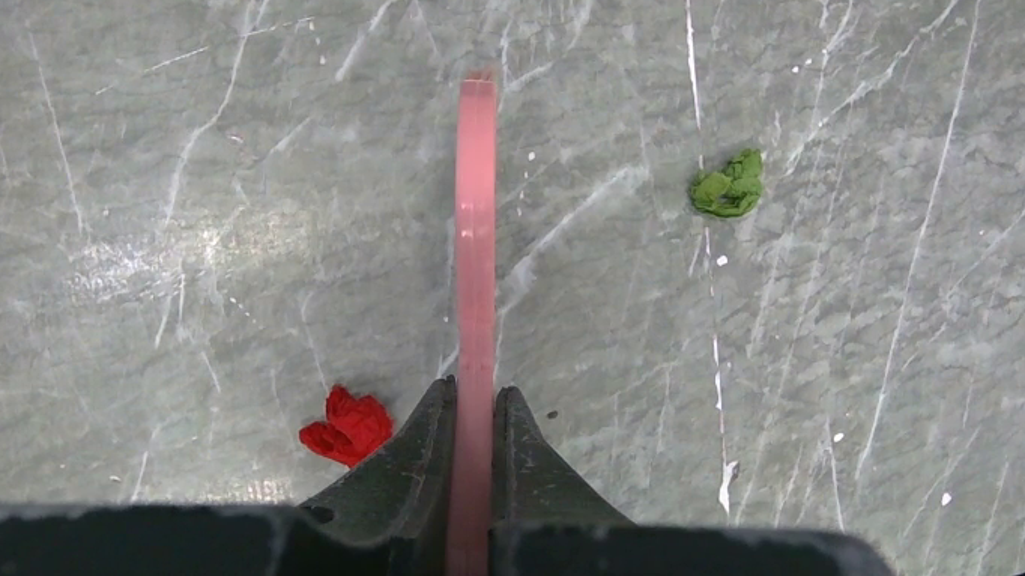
**Question:** If this photo is mirrored horizontally, which side of the green scrap at (725, 190) will the red scrap at (353, 430) be on, left or right?
**Answer:** right

**Question:** After trading the spots of the red scrap at (353, 430) and the green scrap at (725, 190), which way would the green scrap at (725, 190) have moved in the picture, left or right?
**Answer:** left

**Question:** If the image is covered over from the bottom upward, is the green scrap at (725, 190) hidden before the red scrap at (353, 430)?
**Answer:** no

